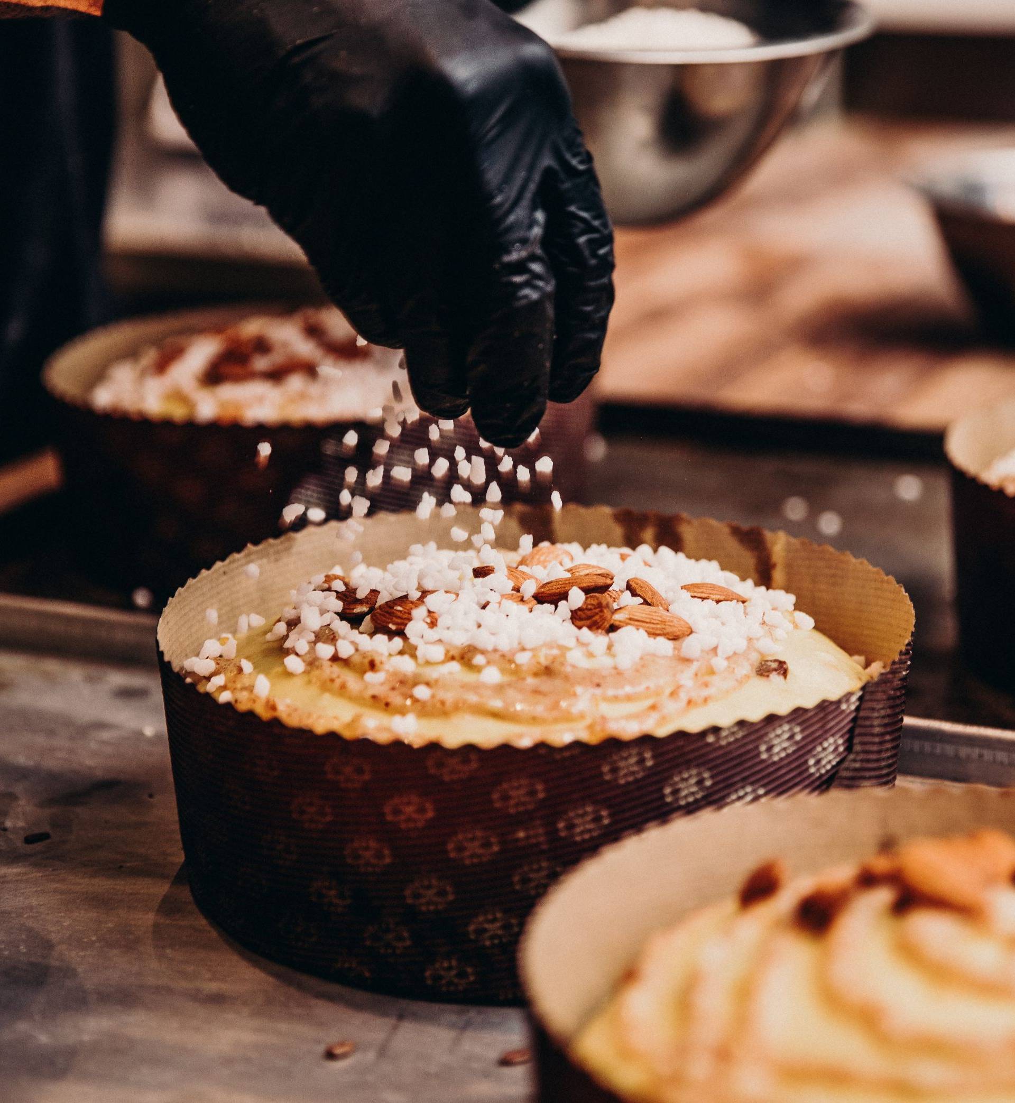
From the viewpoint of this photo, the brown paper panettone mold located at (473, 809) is 0.603 m away.
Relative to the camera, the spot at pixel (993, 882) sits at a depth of 0.538 m.
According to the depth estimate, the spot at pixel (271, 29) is 0.673 m from the camera.
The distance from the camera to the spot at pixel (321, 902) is 0.628 m.
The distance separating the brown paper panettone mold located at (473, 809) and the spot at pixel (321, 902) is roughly 0.057 m.
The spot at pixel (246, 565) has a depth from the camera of 0.737 m.
